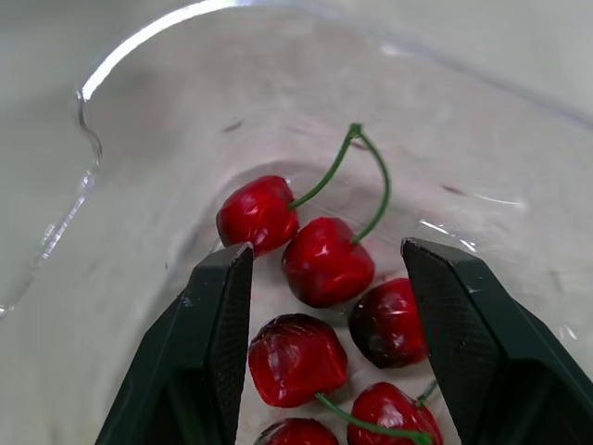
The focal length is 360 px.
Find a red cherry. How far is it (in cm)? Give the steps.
Location: (297, 354)
Opposite edges: (253, 378), (337, 338)
Size in pixels = √((337 - 253)² + (378 - 338)²) = 93 px
Real size ≈ 3.1 cm
Depth = focal length × real size / size in pixels = 360 × 3.1 / 93 = 12.0 cm
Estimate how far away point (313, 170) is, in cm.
15.2
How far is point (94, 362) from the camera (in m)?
0.138
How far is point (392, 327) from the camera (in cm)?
11.9
